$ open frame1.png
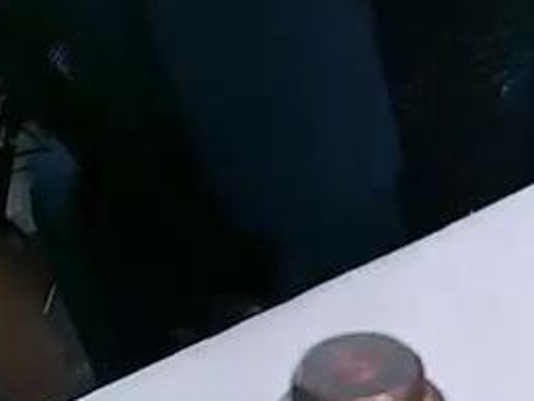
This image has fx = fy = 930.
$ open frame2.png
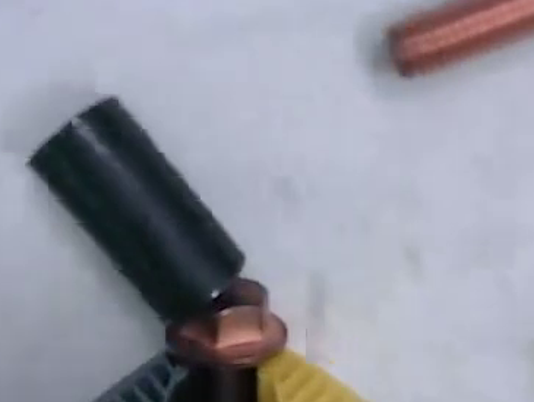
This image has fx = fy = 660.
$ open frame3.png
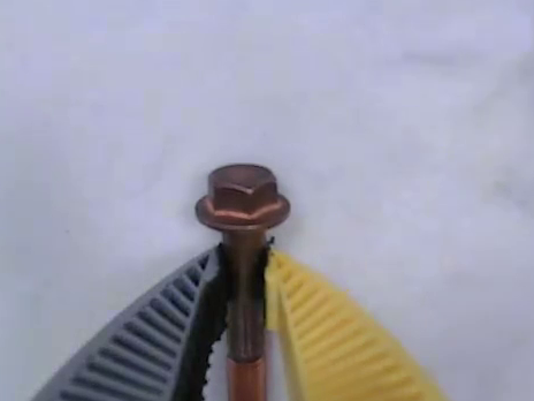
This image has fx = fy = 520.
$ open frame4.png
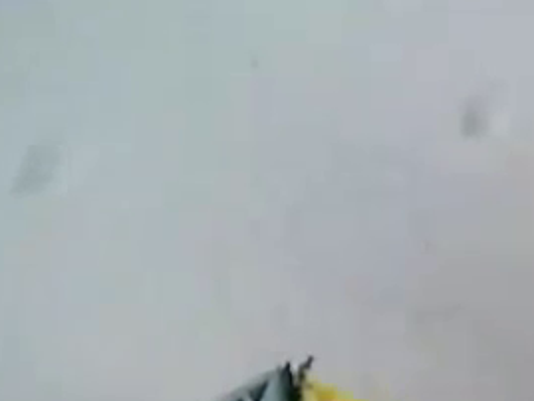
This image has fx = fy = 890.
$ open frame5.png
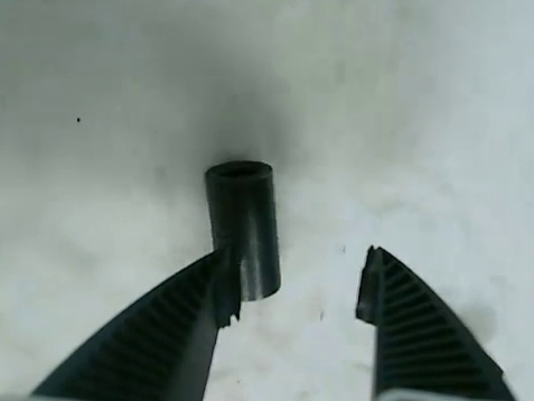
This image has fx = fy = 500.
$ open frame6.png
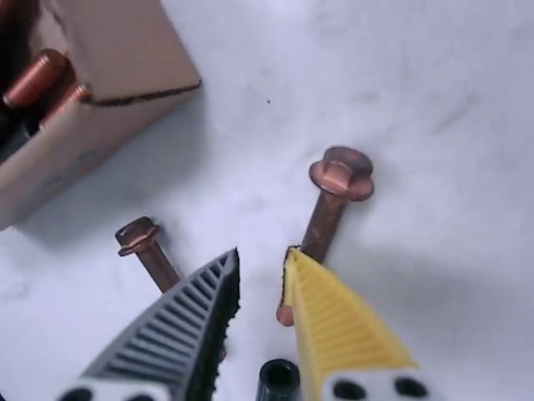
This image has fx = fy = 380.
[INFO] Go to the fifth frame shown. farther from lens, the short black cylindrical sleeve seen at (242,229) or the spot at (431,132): the spot at (431,132)
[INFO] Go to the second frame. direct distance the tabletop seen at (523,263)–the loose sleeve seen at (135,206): 2.8 inches
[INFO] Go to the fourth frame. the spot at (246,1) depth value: 13.2 inches
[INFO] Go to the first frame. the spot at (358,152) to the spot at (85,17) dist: 6.2 inches
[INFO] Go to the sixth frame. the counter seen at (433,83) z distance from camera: 4.2 inches
